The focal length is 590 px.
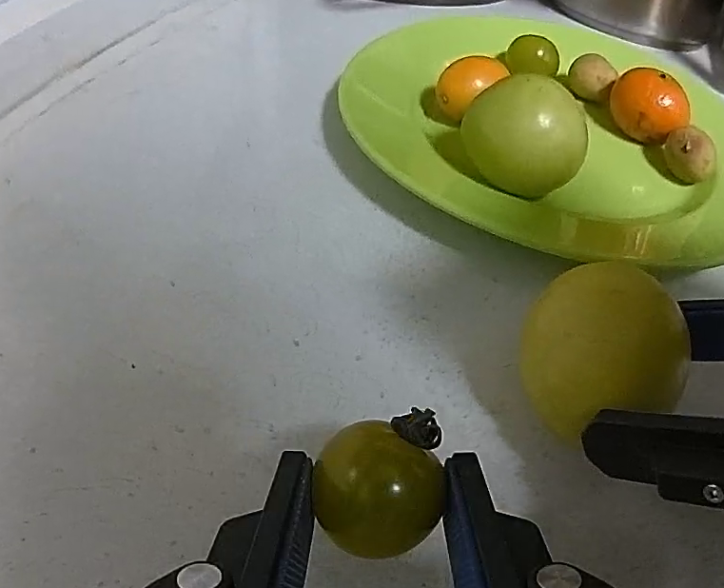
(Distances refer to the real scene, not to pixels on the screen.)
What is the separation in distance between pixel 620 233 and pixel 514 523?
153mm

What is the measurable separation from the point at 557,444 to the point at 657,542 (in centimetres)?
4.3

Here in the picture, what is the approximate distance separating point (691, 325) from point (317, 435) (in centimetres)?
11.5

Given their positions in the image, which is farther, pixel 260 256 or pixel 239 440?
pixel 260 256

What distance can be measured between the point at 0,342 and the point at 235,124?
0.503 feet

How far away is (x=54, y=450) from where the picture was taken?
0.517 ft

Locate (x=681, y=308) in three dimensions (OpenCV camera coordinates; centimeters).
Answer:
(9.4, 0.4, 15.5)

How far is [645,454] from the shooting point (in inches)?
4.67

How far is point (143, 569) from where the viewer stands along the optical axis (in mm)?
136

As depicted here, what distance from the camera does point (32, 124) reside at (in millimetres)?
287

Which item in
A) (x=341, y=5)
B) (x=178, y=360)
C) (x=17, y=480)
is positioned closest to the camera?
(x=17, y=480)

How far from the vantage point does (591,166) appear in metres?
0.252

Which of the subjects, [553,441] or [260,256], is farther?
[260,256]

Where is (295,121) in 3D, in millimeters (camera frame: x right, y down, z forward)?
(-33, -85, 279)

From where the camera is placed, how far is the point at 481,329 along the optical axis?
7.59 inches

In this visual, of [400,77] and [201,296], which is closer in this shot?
[201,296]

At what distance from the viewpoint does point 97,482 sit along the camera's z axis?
152 mm

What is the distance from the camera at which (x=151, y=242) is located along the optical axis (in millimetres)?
220

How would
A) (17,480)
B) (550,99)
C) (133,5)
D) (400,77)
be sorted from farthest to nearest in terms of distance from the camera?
1. (133,5)
2. (400,77)
3. (550,99)
4. (17,480)

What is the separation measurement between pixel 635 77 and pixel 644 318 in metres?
0.175

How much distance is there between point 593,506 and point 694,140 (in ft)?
0.590

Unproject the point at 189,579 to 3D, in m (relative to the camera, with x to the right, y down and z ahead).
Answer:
(-0.024, 0.039, 0.072)

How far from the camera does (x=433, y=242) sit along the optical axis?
22.1cm
